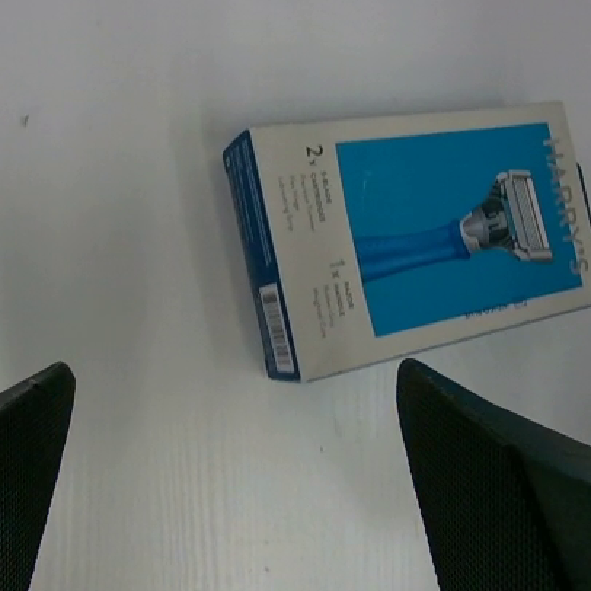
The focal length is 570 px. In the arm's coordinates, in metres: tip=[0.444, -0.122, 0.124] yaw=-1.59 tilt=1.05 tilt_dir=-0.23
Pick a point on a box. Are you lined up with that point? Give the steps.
Box: pixel (399, 233)
Where the gripper would land if lowered straight down: (147, 376)
Offset right in the image ≈ 0.110 m
Offset up in the image ≈ 0.065 m
Image right, in the arm's axes = (cos(yaw), sin(yaw)) = (cos(-1.59), sin(-1.59)) = (-0.019, -1.000)
Image up, in the arm's axes = (-sin(yaw), cos(yaw)) = (1.000, -0.019)
Move = offset right × image right + offset up × image up = 0.110 × (-0.019, -1.000) + 0.065 × (1.000, -0.019) = (0.063, -0.111) m
Target = tip + move = (0.444, -0.122) + (0.063, -0.111) = (0.507, -0.233) m
Distance to move = √(0.063² + (-0.111)²) = 0.128 m
Lined up (within 0.02 m)? 0.128 ≥ 0.02, so no
